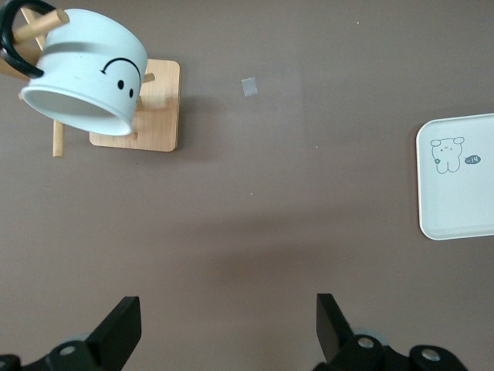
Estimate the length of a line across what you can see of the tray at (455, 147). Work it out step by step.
Real size ~ 21.5 cm
Opposite edges: (454, 118), (459, 237)
Size in the image = sqrt((459 - 454)**2 + (237 - 118)**2) = 119 px
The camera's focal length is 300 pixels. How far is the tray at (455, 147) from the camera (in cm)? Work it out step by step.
Depth = focal length * real size / size in the image = 300 * 21.5 / 119 = 54.2 cm
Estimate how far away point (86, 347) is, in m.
0.106
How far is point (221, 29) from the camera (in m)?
0.521
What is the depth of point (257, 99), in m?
0.534
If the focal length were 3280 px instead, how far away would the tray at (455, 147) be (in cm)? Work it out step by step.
Depth = focal length * real size / size in the image = 3280 * 21.5 / 119 = 592.6 cm
